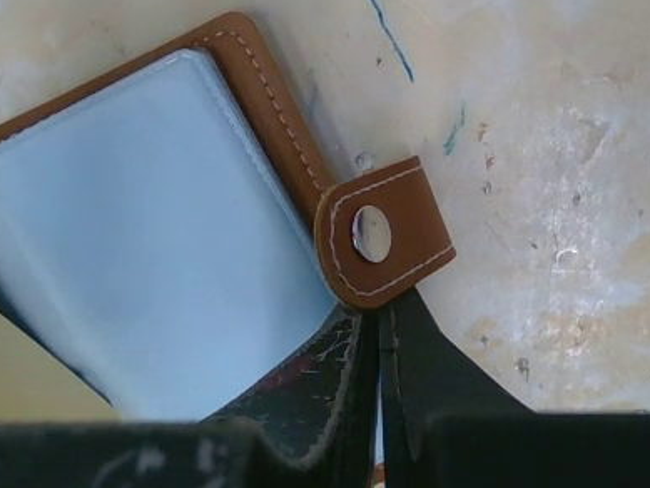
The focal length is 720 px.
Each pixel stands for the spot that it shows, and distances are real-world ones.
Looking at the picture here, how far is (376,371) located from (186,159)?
0.065 metres

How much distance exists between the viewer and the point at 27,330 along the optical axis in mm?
154

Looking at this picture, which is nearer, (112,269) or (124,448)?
(124,448)

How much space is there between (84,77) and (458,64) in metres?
0.077

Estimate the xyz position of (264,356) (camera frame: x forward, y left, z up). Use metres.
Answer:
(0.153, 0.012, -0.023)

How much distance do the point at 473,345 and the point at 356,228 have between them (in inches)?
1.56

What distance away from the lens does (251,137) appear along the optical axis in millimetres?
144

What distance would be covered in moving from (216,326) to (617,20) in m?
0.103

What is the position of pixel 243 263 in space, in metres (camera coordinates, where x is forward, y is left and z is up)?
(0.149, 0.016, -0.004)

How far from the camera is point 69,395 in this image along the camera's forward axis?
15.4 centimetres

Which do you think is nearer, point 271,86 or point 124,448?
point 124,448

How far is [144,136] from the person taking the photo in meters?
0.144

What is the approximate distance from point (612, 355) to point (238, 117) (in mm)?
95

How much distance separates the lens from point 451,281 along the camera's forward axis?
0.508 ft

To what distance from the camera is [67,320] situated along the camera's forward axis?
0.503 feet

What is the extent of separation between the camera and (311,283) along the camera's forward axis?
0.148 m

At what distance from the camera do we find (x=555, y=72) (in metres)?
0.143

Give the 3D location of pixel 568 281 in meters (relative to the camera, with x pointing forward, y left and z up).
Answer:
(0.153, -0.053, -0.008)

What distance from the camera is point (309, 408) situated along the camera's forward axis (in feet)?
0.272

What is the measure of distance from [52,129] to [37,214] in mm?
17
